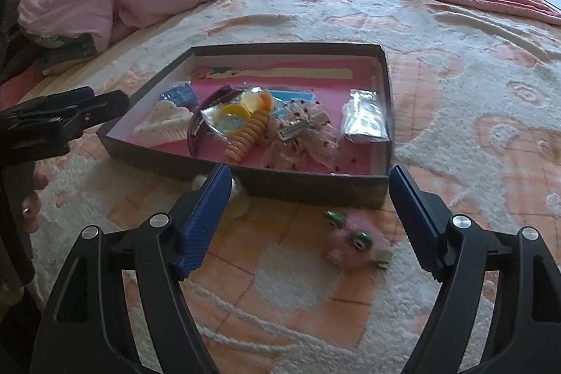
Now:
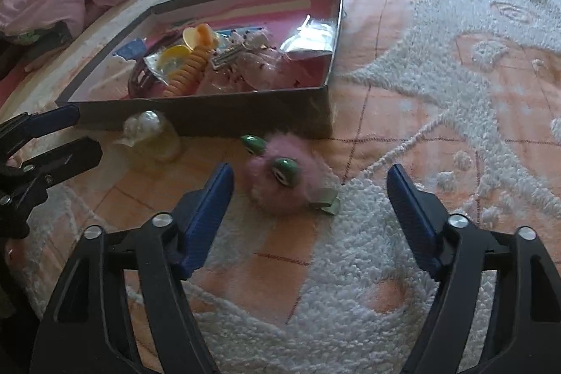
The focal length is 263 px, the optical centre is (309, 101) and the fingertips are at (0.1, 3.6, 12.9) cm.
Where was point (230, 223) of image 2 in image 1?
[307, 276]
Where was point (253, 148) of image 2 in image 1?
[336, 222]
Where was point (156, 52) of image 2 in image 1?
[212, 106]
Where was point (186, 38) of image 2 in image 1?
[246, 100]
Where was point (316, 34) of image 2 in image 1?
[369, 117]
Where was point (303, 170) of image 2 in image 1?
[375, 239]
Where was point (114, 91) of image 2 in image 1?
[166, 137]
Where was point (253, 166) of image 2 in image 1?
[336, 236]
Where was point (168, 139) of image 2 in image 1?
[241, 200]
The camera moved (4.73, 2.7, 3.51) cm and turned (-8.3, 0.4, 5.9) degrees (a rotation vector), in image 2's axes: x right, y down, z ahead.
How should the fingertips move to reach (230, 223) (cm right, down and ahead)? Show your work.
Same point in image 1: (307, 276)
Lens distortion: too large to triangulate
Depth by eye ≈ 11.9 cm
Right of the camera ≈ -4.0 cm
Down from the camera ≈ 6.2 cm
From the fingertips = (right, down, depth) − fingertips = (-4.0, 6.2, 11.9) − (0.1, 3.6, 12.9) = (-4.1, 2.6, -1.0) cm
Between the fingers? no
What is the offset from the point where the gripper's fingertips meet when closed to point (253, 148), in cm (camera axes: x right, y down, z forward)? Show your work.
Same point in image 1: (336, 222)
Lens distortion: small
With the camera's turn undone = (336, 222) rotated by (8.3, -0.4, -5.9) degrees = (343, 175)
Shift in x = 343 − 253 = 90 px
Pixels from centre = 343 − 309 = 34 px
Depth = (focal length × move right − pixels from centre × move ahead) ÷ shift = (263 × 4.73 − 34 × 3.51) ÷ 90 = (1243.99 − 119.34) ÷ 90 = 1124.65 ÷ 90 = 12.5 cm
Right of the camera = (x − centre x) × depth ÷ focal length = (253 − 309) × 12.5 ÷ 263 = -2.7 cm
Down from the camera = (y − centre y) × depth ÷ focal length = (148 − 101) × 12.5 ÷ 263 = 2.2 cm
From the fingertips = (right, down, depth) − fingertips = (-2.7, 2.2, 12.5) − (0.1, 3.6, 12.9) = (-2.8, -1.4, -0.4) cm
Between the fingers? maybe
